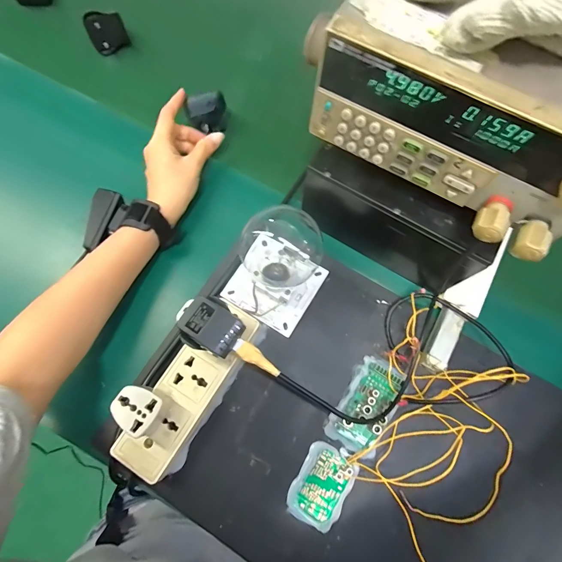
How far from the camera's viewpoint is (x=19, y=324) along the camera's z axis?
27.9 centimetres

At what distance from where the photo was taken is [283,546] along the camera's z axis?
30.9cm

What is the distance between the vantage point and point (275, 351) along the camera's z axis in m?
0.36

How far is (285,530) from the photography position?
31.2 centimetres

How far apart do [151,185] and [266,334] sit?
205 millimetres

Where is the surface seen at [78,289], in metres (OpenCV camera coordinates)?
(-0.183, 0.008, 0.307)

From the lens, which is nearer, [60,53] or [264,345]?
[264,345]

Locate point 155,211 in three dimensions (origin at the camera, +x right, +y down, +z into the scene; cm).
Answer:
(-13.1, -7.2, 35.6)

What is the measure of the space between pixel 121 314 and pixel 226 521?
22.7 cm

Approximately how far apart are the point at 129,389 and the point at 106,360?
3.43 inches

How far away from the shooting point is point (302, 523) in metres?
0.31

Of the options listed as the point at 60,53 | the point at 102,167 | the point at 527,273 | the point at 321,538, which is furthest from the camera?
the point at 102,167

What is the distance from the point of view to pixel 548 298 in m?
0.45

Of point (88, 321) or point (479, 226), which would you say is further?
point (88, 321)

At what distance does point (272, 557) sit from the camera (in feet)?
1.00

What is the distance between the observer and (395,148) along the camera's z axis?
261mm

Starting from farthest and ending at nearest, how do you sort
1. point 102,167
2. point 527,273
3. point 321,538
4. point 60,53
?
point 102,167 → point 60,53 → point 527,273 → point 321,538

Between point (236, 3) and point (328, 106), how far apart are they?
46.7 centimetres

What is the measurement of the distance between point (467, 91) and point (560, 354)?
1.200ft

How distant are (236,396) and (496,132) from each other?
1.017 feet

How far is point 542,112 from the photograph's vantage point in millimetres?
199

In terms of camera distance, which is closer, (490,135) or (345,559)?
(490,135)

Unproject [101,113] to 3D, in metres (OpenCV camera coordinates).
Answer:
(-0.390, -0.366, 0.742)
